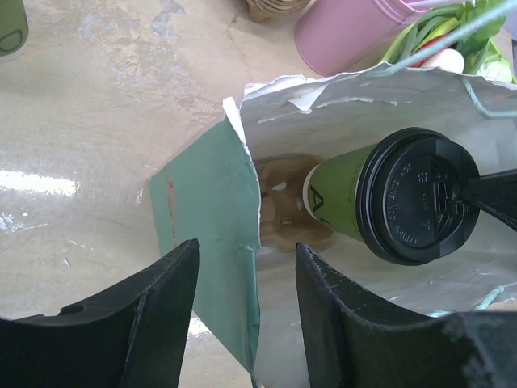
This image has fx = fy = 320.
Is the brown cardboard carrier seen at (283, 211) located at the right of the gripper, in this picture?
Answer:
yep
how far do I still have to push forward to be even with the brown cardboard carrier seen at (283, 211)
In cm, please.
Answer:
It's 15.4 cm.
